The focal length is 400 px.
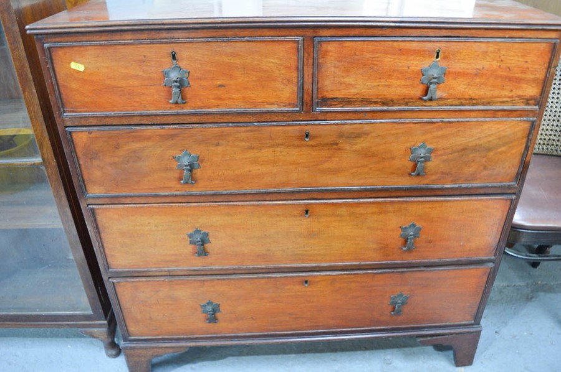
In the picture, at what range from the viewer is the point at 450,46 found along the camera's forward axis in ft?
3.36

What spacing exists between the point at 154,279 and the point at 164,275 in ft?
0.12

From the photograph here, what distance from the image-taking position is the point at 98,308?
1.53 meters

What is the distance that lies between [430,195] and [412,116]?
0.90ft

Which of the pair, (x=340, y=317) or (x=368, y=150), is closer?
(x=368, y=150)

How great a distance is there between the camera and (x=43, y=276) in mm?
1606

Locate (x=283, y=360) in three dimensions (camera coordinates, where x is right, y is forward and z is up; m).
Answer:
(0.01, 1.64, -0.71)

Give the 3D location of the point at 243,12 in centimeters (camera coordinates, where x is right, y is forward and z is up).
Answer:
(-9, 102, 44)

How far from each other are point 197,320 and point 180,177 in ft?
1.89

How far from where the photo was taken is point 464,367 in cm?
160

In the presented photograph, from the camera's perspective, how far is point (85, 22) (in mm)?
965

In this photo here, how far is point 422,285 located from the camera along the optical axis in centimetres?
140

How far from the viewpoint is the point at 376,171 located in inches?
46.4

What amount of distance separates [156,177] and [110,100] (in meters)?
0.24

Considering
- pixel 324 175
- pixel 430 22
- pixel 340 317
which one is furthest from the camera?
pixel 340 317

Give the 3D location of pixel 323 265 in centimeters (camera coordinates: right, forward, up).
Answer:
(14, 135, -26)

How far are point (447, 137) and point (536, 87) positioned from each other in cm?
26

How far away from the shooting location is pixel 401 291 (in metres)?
1.42

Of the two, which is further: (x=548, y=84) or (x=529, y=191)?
(x=529, y=191)

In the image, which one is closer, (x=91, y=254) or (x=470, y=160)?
(x=470, y=160)

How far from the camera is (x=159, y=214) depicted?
1221 mm

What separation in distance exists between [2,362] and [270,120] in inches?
59.1

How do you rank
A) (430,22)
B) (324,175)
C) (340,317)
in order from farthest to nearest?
(340,317) → (324,175) → (430,22)
